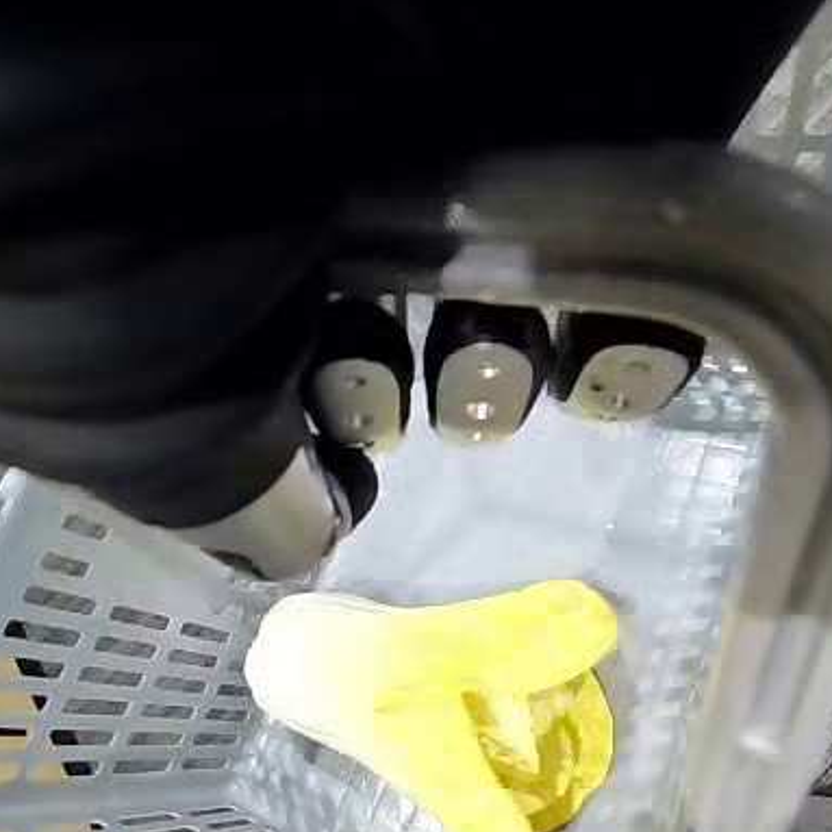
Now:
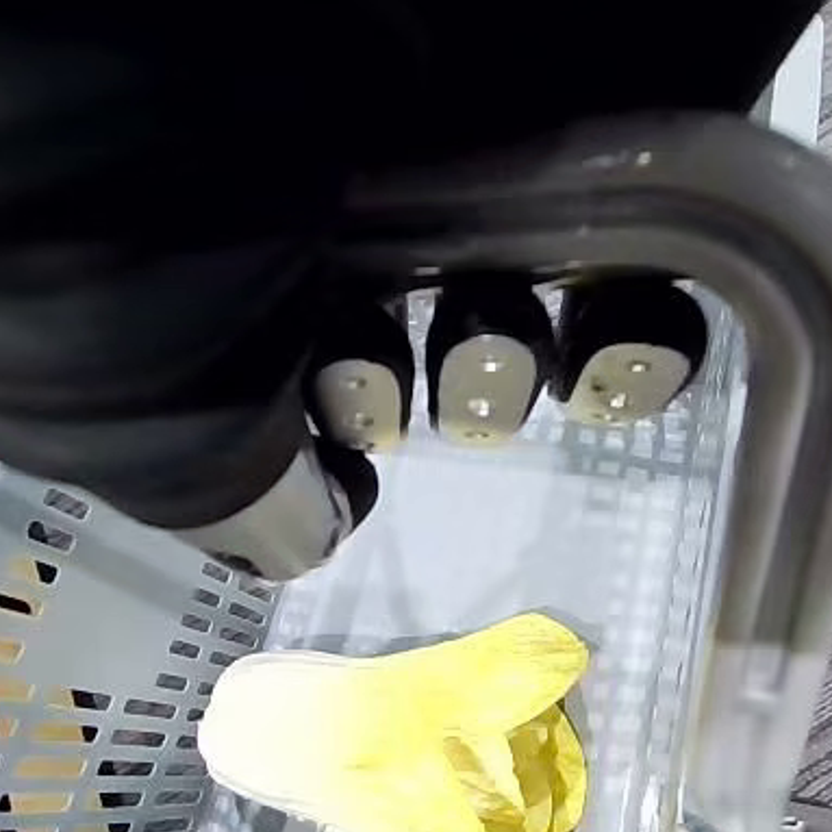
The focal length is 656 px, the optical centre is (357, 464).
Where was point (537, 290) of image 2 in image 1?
on the gripper
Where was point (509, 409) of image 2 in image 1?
on the gripper
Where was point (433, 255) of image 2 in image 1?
on the gripper
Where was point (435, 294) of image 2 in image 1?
on the gripper
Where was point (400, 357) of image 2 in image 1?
on the gripper
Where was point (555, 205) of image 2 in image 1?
on the gripper
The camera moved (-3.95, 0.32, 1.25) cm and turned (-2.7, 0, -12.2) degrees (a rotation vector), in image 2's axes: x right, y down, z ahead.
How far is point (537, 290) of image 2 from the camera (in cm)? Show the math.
Same point in image 1: it moves with the camera, so can't triangulate
Depth by eye: about 7.9 cm
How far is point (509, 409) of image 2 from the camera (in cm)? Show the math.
Same point in image 1: it moves with the camera, so can't triangulate
Depth by eye: about 9.3 cm
